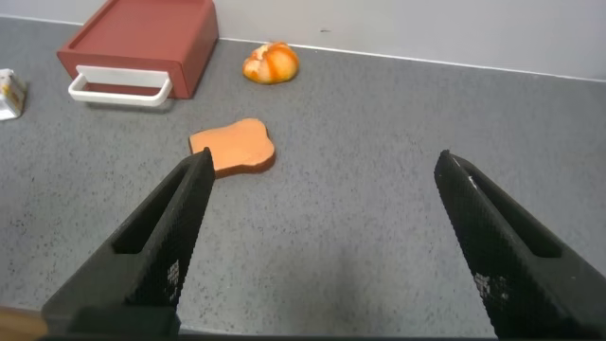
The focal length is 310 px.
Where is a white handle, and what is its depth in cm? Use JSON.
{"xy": [99, 75], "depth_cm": 49.7}
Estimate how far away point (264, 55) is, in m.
0.56
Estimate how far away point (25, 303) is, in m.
0.33
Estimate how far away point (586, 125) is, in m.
0.55
